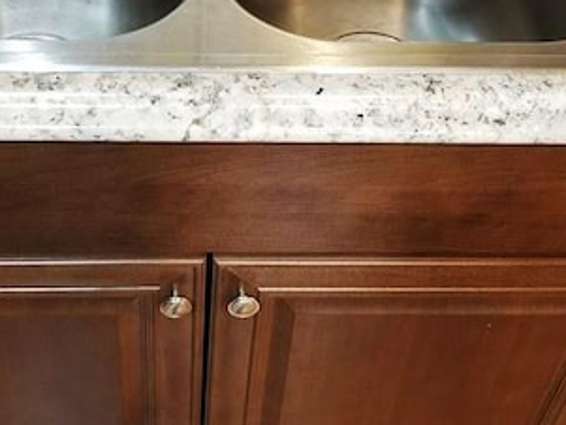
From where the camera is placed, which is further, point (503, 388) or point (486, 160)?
point (503, 388)

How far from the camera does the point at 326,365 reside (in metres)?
0.99

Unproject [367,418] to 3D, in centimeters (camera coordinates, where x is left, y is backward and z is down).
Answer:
(-9, -107, 22)

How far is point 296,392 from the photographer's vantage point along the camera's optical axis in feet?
3.34

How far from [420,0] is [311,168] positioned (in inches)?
17.6

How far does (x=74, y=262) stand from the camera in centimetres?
84

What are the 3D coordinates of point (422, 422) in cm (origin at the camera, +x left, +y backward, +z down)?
(-15, -108, 23)

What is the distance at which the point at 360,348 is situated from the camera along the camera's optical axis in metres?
0.97

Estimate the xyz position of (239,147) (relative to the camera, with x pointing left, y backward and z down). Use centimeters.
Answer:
(3, -75, -5)

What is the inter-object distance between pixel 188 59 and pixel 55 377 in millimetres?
408

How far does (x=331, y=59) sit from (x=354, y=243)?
0.18 meters

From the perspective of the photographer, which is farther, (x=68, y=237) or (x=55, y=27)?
(x=55, y=27)

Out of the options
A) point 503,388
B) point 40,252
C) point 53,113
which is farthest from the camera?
point 503,388

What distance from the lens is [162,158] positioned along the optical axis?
0.76 meters

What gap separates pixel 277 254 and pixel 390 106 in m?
0.19

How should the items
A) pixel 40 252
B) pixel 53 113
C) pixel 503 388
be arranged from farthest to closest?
pixel 503 388, pixel 40 252, pixel 53 113

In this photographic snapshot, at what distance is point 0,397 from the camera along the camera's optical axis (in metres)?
1.00

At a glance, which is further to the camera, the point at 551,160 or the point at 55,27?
the point at 55,27

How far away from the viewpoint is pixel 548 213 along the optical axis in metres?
0.83

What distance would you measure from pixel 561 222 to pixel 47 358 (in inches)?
19.9

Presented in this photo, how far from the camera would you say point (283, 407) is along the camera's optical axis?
104 centimetres

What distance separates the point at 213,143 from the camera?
747mm

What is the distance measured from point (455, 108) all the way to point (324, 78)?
10cm
